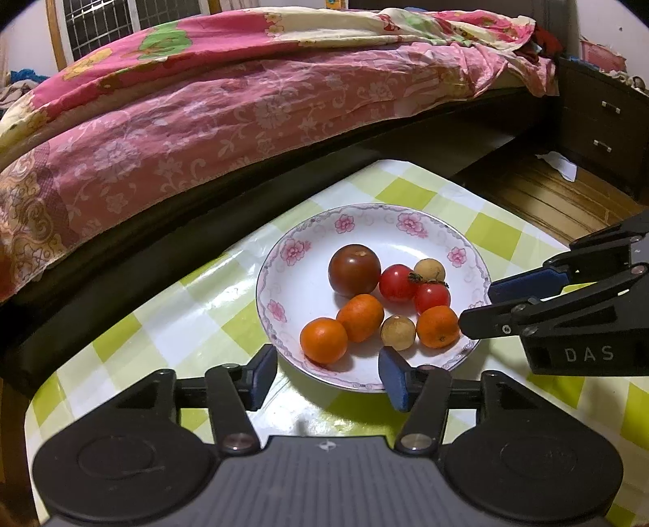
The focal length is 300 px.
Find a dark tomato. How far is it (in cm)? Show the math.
Pixel: (354, 264)
Edge pixels: (328, 277), (380, 263)
Size in pixels = √((380 − 328)² + (277 − 263)²) = 54 px
True size ≈ 4.1 cm
Distance = focal length × true size ÷ size in pixels = 300 × 4.1 ÷ 54 = 22.8 cm
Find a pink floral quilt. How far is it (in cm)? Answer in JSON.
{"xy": [243, 105], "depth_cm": 25.4}
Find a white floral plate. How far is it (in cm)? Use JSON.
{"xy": [308, 238], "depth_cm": 27.4}
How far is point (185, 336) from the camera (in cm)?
23.7
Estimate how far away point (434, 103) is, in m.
0.41
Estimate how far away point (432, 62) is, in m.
0.37
